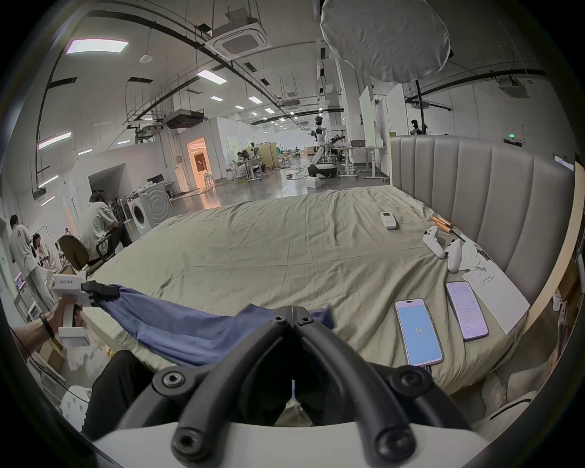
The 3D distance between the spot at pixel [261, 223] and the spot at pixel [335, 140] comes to 3717 millimetres.
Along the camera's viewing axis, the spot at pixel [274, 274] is 470 millimetres out.
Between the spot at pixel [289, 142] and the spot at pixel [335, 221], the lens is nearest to the spot at pixel [335, 221].
